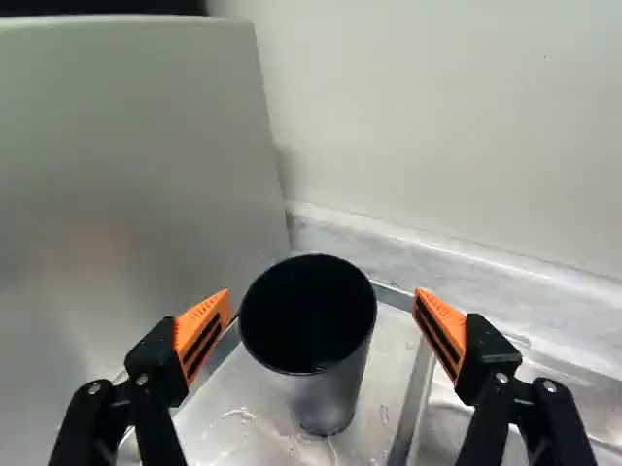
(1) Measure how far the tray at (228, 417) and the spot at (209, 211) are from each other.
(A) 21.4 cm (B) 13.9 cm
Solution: A
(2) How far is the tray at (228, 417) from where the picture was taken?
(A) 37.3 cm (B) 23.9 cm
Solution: B
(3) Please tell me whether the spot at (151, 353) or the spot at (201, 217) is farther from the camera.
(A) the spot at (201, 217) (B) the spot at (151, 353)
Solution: A
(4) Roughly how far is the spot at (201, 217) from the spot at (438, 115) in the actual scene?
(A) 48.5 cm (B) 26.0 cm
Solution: B
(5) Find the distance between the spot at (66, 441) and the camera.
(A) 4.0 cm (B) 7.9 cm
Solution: B
